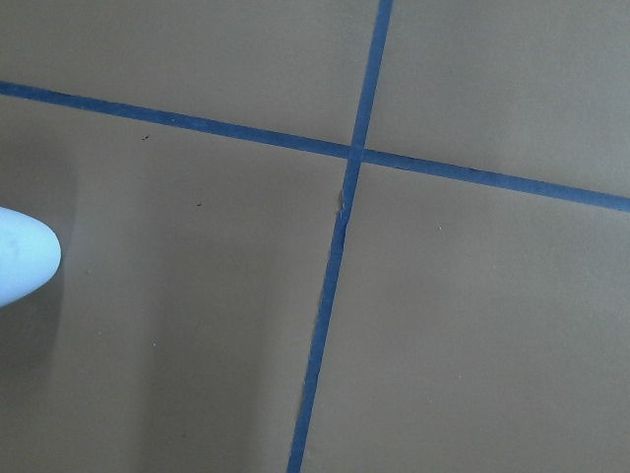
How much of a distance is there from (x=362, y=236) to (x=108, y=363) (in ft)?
0.713

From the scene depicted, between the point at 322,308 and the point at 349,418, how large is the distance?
85 mm

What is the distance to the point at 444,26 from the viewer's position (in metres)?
0.341

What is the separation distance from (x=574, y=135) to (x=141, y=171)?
0.327m

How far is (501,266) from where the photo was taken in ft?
1.120

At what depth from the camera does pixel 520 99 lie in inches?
13.38

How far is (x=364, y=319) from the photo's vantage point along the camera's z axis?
0.344m

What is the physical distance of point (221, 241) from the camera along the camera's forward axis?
34.6cm

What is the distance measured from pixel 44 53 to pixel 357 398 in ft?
1.169

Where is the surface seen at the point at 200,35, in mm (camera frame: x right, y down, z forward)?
(-88, -151, 345)

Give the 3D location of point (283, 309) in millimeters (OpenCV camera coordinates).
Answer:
(-24, 57, 346)

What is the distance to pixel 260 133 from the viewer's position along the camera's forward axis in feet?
1.129

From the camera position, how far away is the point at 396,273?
34.3cm

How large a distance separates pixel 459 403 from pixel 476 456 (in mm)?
42

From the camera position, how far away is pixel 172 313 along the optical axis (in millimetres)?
348

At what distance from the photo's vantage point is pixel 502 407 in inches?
13.47

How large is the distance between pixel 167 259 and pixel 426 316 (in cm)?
20.1

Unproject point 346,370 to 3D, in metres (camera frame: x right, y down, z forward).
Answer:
(0.023, 0.102, 0.345)
